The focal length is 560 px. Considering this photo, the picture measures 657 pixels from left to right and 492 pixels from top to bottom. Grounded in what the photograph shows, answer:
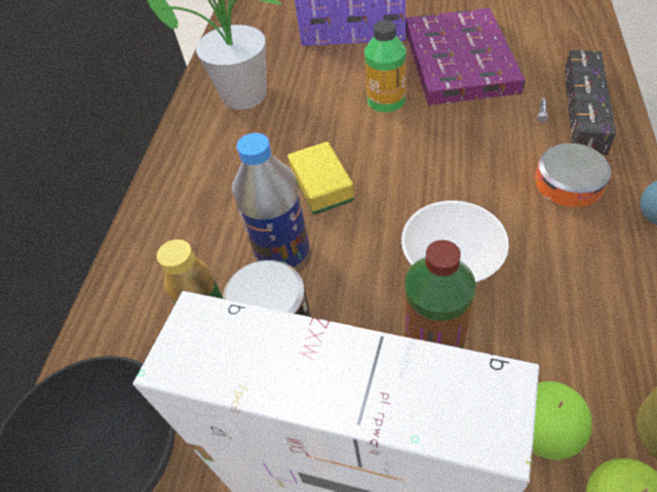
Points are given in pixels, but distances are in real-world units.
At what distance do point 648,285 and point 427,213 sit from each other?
255 millimetres

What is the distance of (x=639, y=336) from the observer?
55.9 cm

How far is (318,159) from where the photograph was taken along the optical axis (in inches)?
28.28

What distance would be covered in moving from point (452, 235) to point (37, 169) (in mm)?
762

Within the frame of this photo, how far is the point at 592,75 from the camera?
0.761 metres

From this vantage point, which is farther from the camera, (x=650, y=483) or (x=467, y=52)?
(x=467, y=52)

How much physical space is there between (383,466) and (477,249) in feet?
1.359

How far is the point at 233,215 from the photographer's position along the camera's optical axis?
2.354ft

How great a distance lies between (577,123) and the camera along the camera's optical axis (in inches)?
28.04

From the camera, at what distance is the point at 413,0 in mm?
991

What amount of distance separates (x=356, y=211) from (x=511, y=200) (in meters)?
0.195

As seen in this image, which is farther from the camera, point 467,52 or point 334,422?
point 467,52

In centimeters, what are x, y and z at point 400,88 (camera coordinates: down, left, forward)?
(-22.3, -10.3, 78.8)

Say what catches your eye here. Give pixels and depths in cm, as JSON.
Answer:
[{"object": "bottle", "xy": [385, 69], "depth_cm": 75.4}, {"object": "bowl", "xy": [83, 434], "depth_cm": 55.6}, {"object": "can", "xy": [572, 175], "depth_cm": 65.5}]

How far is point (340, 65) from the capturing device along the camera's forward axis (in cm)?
89.3

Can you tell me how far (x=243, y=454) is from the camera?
32.4 centimetres

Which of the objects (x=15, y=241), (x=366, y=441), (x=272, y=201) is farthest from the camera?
(x=15, y=241)

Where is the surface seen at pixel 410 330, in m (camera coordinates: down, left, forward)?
(0.083, -0.080, 0.545)
